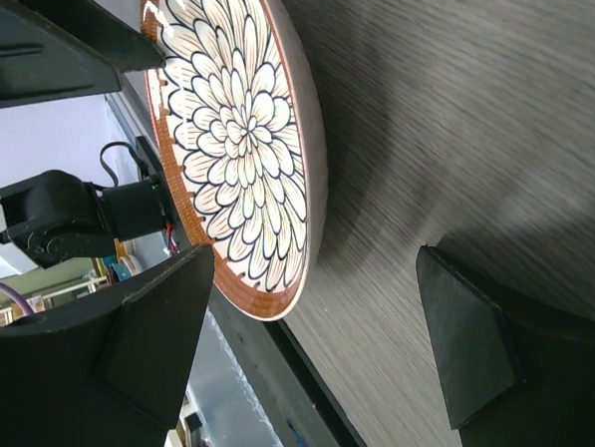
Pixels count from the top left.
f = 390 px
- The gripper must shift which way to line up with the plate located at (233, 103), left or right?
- Left
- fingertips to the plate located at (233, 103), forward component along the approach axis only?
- About 11.6 centimeters
